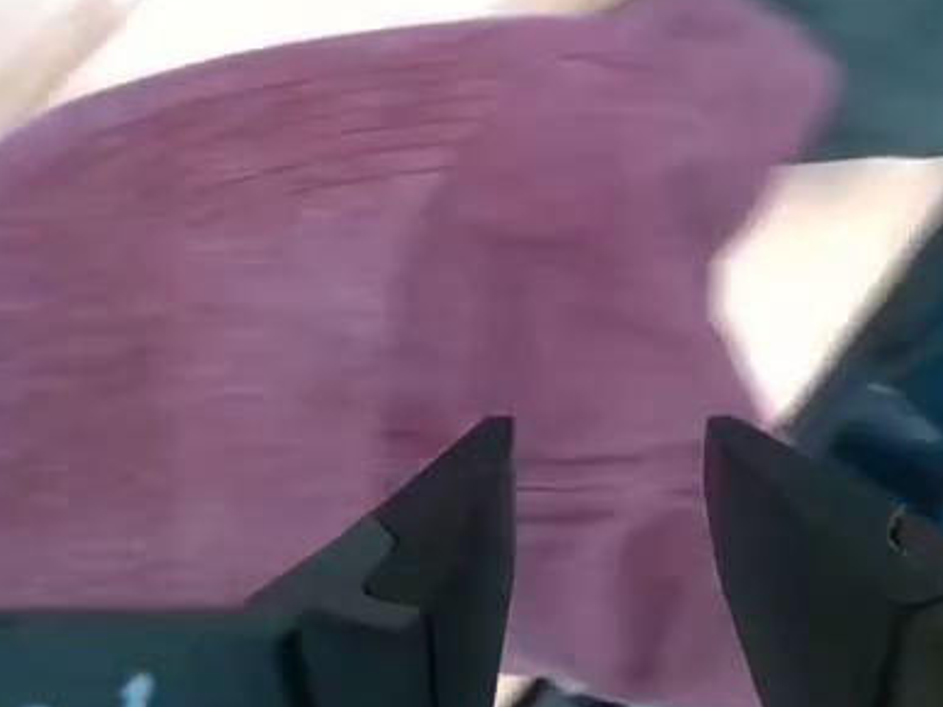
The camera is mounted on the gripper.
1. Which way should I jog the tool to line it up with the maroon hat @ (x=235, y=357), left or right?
Left.
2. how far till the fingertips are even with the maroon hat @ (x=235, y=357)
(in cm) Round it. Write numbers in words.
Six centimetres.
